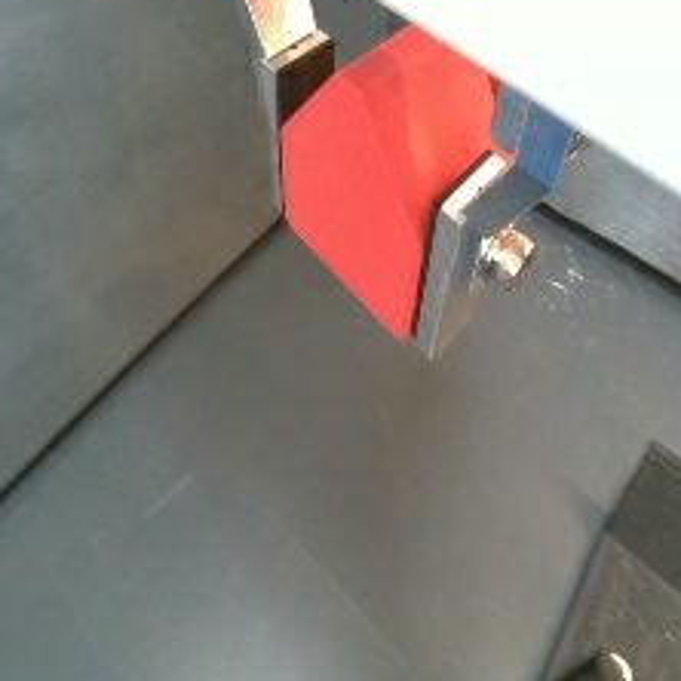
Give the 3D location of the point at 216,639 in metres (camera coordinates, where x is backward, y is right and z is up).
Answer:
(-0.222, -0.058, -0.105)

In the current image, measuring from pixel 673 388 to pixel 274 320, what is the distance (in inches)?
9.50

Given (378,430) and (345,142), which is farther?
(378,430)

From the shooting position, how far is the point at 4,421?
25.2 cm

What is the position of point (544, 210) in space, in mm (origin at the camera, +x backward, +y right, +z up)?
(-353, 149, 72)

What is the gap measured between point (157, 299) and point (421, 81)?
0.223 m

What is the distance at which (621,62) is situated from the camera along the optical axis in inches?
2.50

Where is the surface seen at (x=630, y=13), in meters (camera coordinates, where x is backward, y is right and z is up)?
(-0.062, 0.037, 0.031)

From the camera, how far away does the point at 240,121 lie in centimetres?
32.8

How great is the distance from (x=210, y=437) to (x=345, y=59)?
9.54 inches

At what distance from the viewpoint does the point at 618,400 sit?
27.8 centimetres

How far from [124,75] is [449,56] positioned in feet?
0.765

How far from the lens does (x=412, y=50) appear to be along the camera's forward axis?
12.5 centimetres

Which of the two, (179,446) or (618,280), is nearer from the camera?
(179,446)

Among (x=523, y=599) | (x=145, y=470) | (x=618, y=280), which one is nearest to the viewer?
(x=523, y=599)

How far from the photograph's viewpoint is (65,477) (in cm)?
26.2

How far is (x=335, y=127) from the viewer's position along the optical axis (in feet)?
0.403

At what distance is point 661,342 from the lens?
296 mm

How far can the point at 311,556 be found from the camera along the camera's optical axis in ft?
0.786

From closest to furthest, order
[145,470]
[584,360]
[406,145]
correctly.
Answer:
[406,145] → [145,470] → [584,360]

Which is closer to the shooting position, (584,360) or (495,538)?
(495,538)

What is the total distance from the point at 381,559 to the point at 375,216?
156mm

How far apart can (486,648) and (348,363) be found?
0.450 feet
